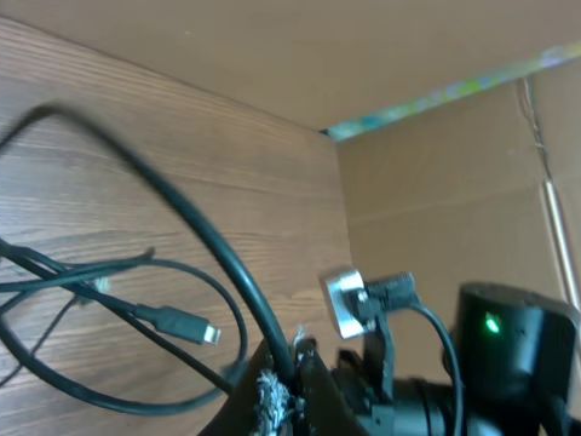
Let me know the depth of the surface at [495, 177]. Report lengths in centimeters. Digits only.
78.4
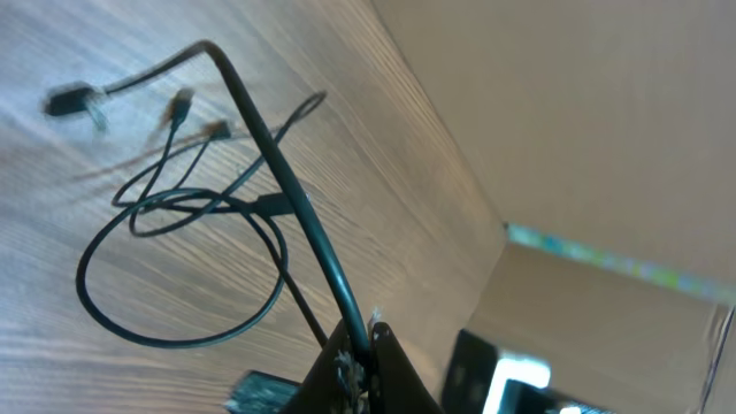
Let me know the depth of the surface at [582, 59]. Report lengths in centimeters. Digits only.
43.5
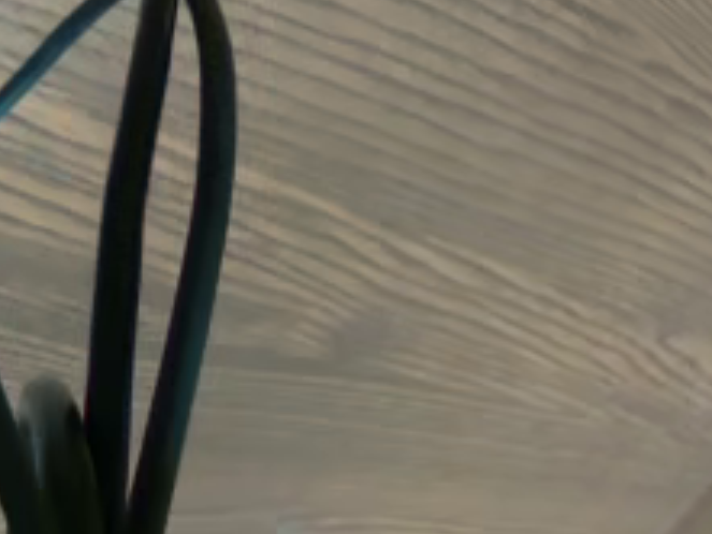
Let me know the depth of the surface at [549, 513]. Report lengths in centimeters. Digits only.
74.7
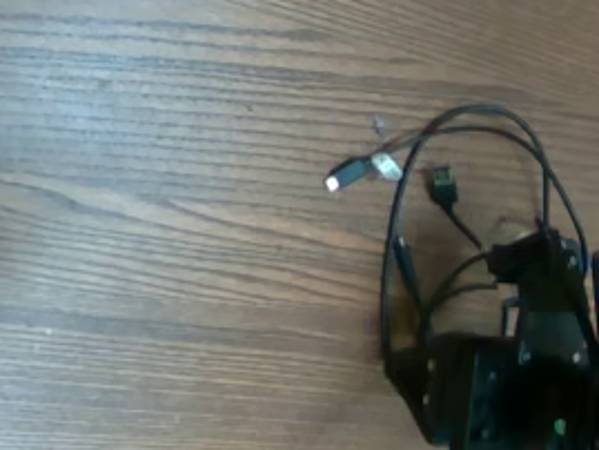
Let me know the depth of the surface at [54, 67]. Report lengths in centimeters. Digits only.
38.5
